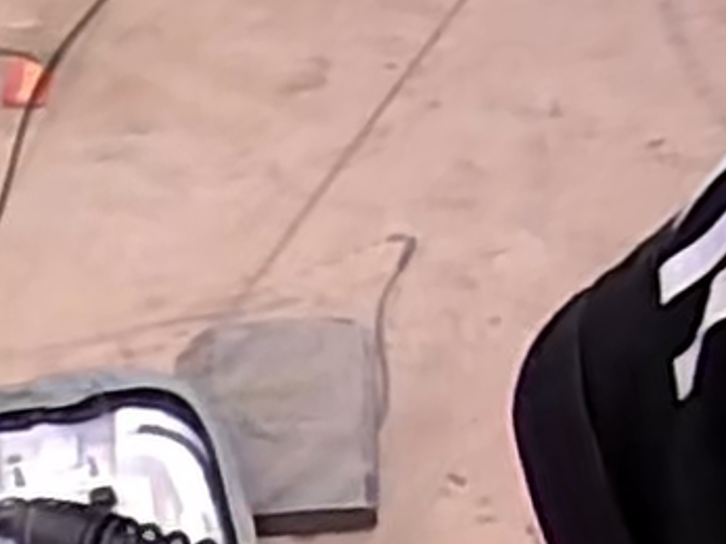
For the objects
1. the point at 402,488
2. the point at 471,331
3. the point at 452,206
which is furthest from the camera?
the point at 452,206

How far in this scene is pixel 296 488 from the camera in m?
1.03

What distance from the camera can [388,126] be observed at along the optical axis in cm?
143.6

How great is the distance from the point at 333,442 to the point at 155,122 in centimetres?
49.7

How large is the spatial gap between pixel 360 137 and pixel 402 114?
0.169 ft

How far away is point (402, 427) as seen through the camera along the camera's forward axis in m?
1.12

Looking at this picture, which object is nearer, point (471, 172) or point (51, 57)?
point (471, 172)

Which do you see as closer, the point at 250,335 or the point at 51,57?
the point at 250,335

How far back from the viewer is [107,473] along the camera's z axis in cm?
106.0

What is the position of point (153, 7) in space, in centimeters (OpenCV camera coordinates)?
(-22.1, -27.8, 160.4)

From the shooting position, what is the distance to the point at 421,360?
117.2 centimetres

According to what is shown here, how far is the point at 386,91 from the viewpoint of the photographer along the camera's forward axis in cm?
148.8

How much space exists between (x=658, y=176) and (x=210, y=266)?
40.2 centimetres

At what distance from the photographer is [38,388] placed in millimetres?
1085

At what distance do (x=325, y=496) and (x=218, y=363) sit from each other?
0.15 m

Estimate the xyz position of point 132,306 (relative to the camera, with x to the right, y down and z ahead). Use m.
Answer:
(-0.189, 0.028, 1.235)

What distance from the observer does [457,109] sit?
1.45 metres

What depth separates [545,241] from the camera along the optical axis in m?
1.28

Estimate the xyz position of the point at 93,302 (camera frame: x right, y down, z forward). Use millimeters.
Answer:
(-222, 25, 1235)

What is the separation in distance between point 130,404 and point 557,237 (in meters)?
0.41

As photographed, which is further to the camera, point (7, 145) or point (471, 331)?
point (7, 145)

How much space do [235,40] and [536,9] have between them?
1.026ft

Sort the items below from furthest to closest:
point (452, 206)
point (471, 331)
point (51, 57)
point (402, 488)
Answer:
point (51, 57), point (452, 206), point (471, 331), point (402, 488)
